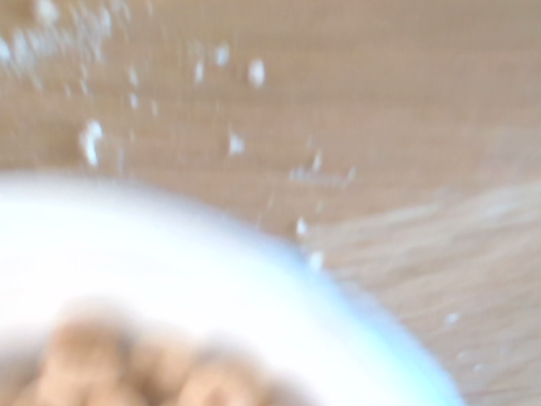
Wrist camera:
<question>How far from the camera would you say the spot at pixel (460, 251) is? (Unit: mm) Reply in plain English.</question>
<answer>Roughly 177 millimetres.</answer>
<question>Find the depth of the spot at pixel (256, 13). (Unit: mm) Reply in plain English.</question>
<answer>About 182 millimetres from the camera.</answer>
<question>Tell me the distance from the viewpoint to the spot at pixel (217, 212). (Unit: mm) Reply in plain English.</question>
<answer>183 millimetres, roughly.</answer>
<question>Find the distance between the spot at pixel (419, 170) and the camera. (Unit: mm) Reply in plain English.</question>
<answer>Its depth is about 178 millimetres.</answer>
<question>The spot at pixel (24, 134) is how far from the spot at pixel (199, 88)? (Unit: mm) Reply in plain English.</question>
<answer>I'd say 36 millimetres.</answer>
